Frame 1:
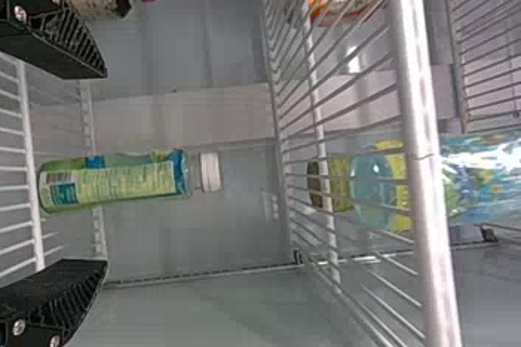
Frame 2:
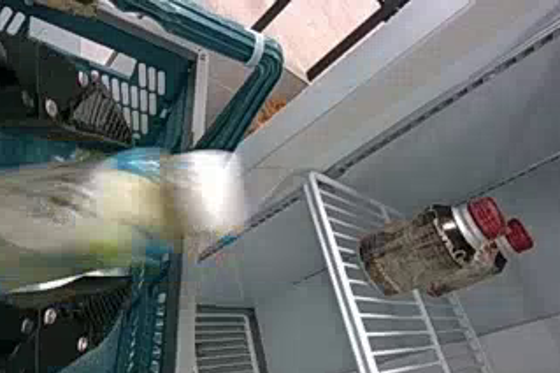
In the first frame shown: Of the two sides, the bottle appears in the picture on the left.
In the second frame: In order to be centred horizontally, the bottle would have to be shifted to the left.
